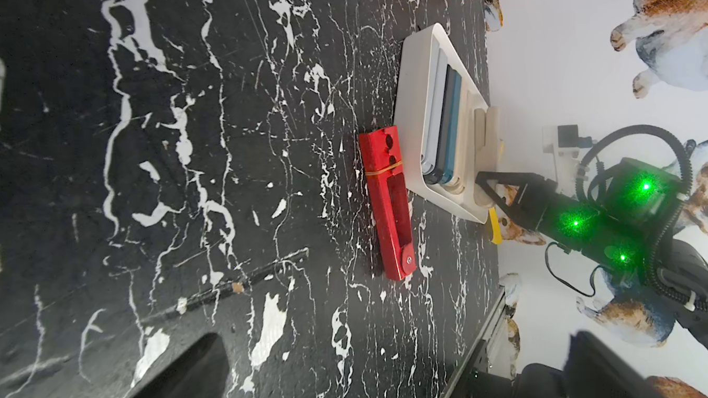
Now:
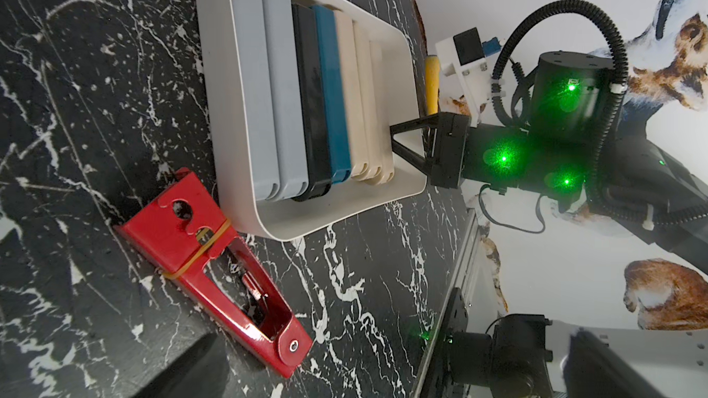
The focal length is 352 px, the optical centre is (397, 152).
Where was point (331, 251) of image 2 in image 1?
[422, 231]
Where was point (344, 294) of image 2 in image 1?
[422, 267]
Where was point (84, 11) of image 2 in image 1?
[369, 32]
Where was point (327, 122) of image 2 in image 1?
[448, 137]
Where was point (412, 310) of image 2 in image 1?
[453, 326]
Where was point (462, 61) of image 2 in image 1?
moved
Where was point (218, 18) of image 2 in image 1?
[419, 55]
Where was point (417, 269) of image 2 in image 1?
[461, 296]
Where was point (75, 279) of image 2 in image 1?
[339, 151]
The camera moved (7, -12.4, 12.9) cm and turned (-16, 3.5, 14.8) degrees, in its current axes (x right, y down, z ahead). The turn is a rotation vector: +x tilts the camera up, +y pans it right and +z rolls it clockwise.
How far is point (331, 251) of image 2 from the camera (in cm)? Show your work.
In image 1: (422, 231)
Lens distortion: small
Without the rotation = (422, 231) rotated by (16, -3.5, -14.8) degrees = (407, 126)
Parallax in y = 126 - 251 = -125 px
Pixels from centre = 126 - 152 = -26 px
Depth = (focal length · move down - pixels from centre · move ahead) / parallax = (352 · (-12.4) - (-26) · 12.9) / (-125) = (-4364.8 - (-335.4)) / (-125) = -4029.4 / (-125) = 32.2 cm
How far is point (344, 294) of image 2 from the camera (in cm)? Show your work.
In image 1: (422, 267)
Lens distortion: small, but non-square pixels can throw off triangulation
Estimated depth ≈ 33.4 cm
